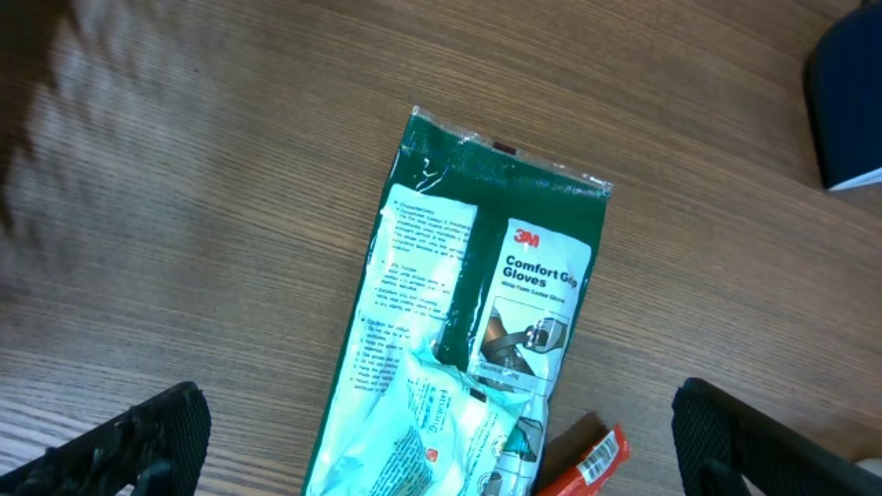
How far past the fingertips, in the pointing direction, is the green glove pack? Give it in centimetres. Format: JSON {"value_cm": 14.6}
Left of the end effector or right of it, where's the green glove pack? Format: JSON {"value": "right"}
